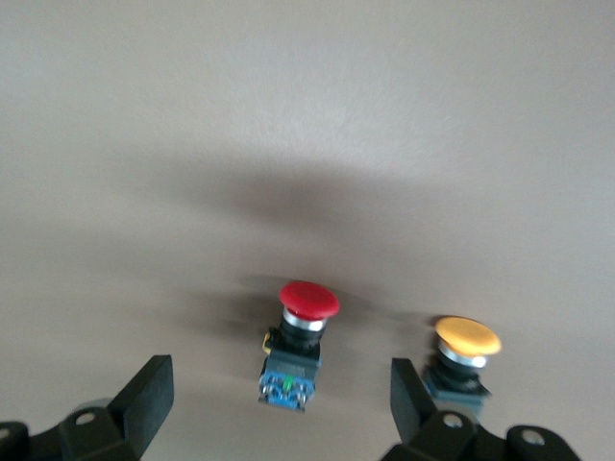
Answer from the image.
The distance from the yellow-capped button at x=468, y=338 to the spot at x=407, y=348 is 5 cm.
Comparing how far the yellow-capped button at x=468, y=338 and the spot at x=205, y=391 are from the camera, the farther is the spot at x=205, y=391.
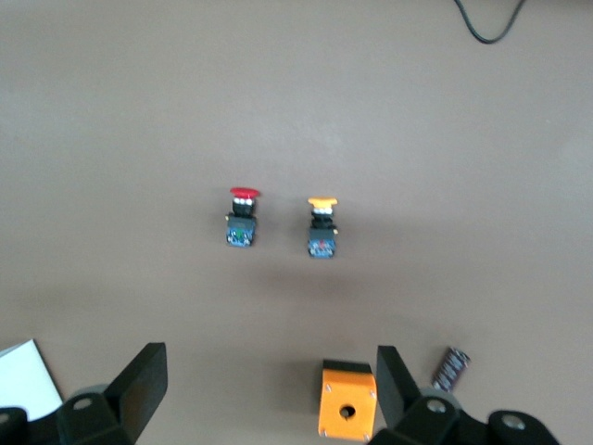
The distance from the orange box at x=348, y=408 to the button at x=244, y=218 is 29 cm.
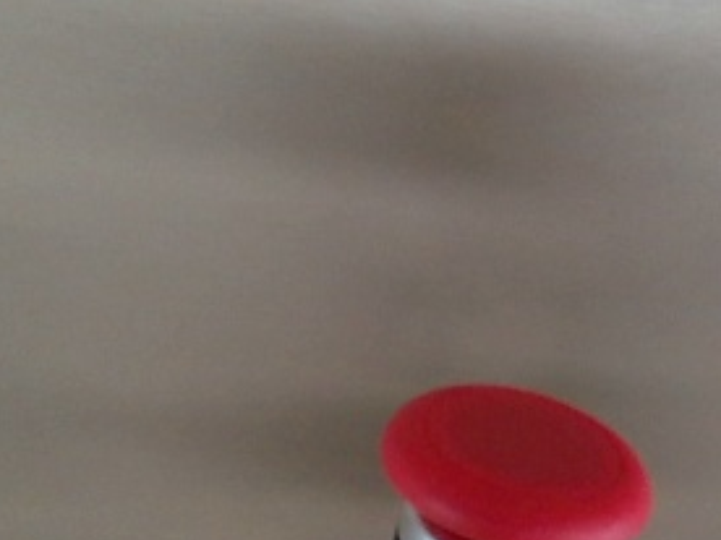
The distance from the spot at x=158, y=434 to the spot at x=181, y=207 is 7 cm.
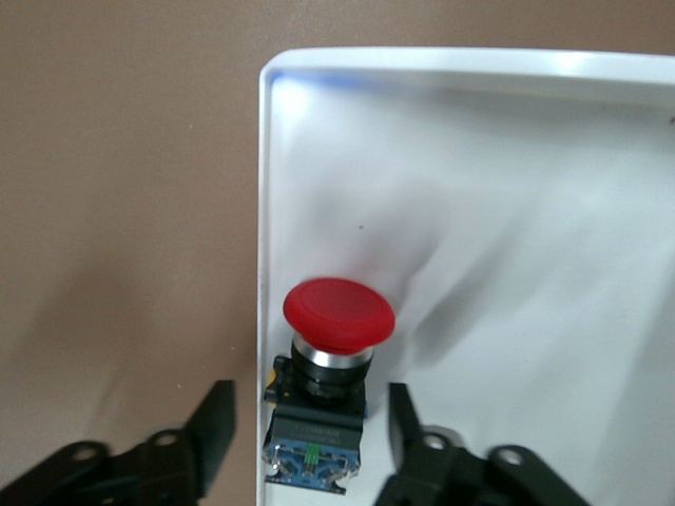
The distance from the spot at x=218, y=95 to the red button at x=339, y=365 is 21 cm.
